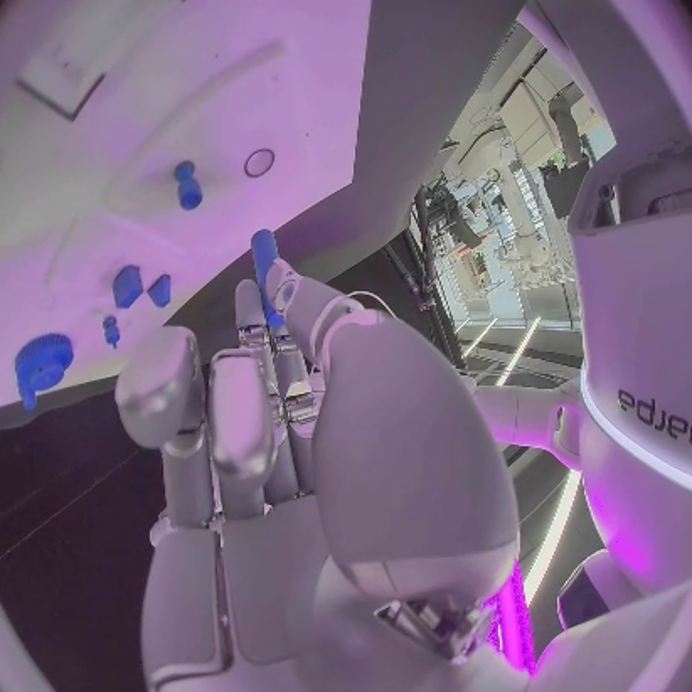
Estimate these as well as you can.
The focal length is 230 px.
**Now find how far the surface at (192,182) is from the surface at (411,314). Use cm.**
Around 67.2 cm.

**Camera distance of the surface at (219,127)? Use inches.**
Around 3.5 in.

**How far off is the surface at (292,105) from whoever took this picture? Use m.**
Around 0.106 m.

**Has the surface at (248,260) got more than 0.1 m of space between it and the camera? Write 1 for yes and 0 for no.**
1

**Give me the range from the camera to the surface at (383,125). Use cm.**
Around 16.8 cm.

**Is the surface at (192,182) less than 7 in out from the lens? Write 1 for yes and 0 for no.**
1

